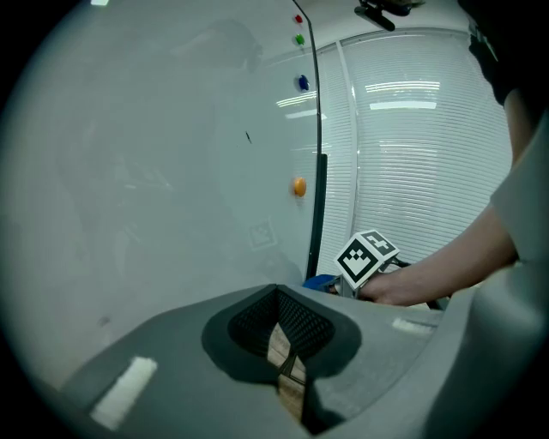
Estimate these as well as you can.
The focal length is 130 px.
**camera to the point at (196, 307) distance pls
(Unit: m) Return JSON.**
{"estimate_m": 0.060}

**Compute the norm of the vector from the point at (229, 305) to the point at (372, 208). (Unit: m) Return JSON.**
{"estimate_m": 0.928}

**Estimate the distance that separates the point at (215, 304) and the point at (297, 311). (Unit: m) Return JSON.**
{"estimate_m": 0.052}

